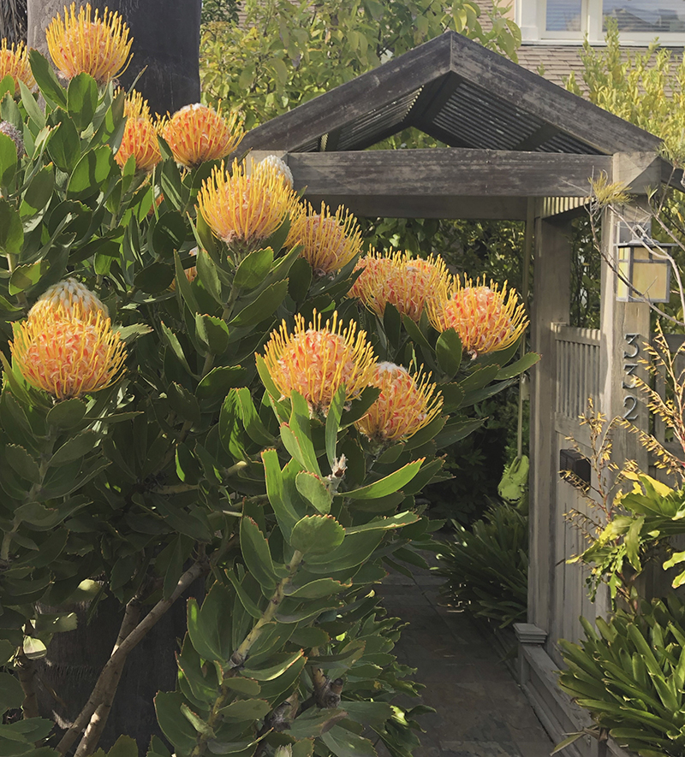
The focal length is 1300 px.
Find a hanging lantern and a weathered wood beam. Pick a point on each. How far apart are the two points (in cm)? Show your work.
Hanging lantern: pixel (643, 271), depth ≈ 471.0 cm
Weathered wood beam: pixel (444, 174), depth ≈ 485.4 cm
Offset across the image ≈ 80.5 cm
Depth offset = 485.4 - 471.0 = 14.4 cm
Total distance = √(offset across the image² + depth offset²) = √(80.5² + 14.4²) = 81.8 cm
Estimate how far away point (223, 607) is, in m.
2.472
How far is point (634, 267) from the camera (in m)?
4.707
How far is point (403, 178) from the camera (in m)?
4.848
